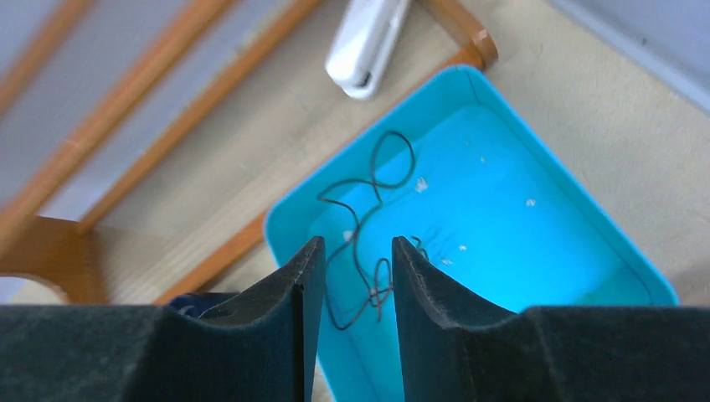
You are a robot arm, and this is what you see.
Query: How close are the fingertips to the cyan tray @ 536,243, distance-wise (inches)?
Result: 5.7 in
